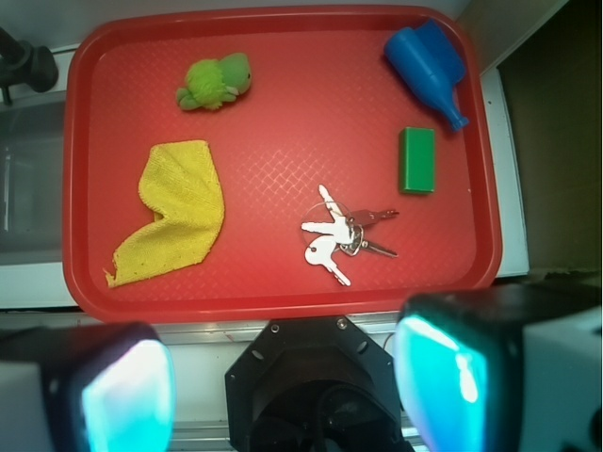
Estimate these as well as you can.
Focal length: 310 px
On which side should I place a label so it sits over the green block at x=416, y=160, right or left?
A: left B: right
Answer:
B: right
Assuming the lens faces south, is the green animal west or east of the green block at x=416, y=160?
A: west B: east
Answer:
B: east
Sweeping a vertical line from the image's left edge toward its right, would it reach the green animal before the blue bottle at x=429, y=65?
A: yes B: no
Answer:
A: yes
